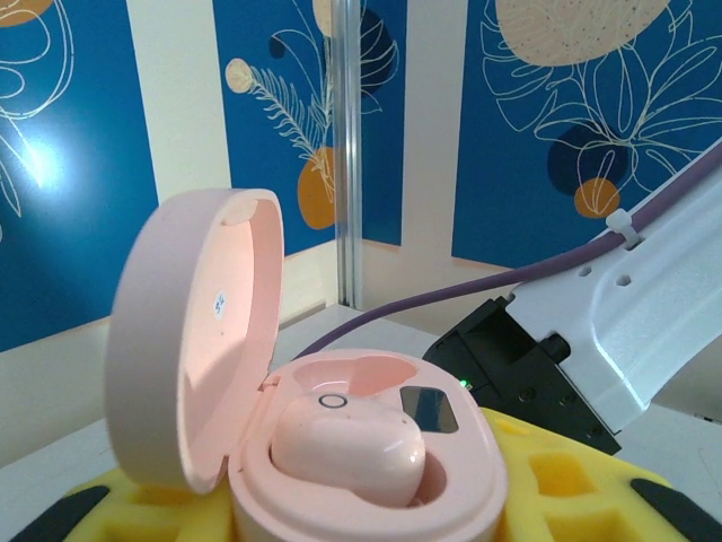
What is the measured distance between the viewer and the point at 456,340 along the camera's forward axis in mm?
222

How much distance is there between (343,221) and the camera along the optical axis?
0.93m

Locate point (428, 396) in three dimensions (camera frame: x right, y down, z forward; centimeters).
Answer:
(1.2, 2.3, 7.9)

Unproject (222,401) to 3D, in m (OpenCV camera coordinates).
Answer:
(-0.025, 0.023, 0.079)

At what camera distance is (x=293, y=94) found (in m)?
0.77

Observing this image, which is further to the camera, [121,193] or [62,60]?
[121,193]

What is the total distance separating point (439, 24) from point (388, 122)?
0.18m

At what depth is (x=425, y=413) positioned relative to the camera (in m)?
0.07

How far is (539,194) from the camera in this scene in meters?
0.70

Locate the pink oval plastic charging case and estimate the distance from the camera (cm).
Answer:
(451, 480), 5.9 cm

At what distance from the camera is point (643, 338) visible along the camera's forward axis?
0.573ft

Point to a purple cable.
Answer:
(449,293)

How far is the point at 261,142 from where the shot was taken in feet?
2.41

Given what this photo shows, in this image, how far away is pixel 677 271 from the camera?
17.3cm

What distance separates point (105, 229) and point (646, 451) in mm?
718

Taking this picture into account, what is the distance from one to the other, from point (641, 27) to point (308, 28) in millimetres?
507

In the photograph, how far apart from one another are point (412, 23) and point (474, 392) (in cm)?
73.7

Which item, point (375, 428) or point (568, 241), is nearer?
point (375, 428)

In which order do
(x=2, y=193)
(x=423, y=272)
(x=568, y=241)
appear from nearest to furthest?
(x=2, y=193) → (x=568, y=241) → (x=423, y=272)
